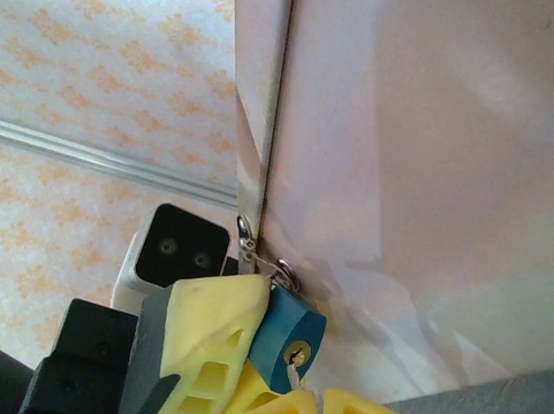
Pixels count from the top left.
What's the bluish padlock at (289, 334)'s width? (in centimetres) Roughly is fine. Number only.
2

Work out how far the bluish padlock at (289, 334) is from the camera's viewpoint. (in centimetres) Roughly is fine. Number only.
12

how long the bluish padlock at (289, 334) in real life
(in centimetres) Roughly is fine. Number only.
3

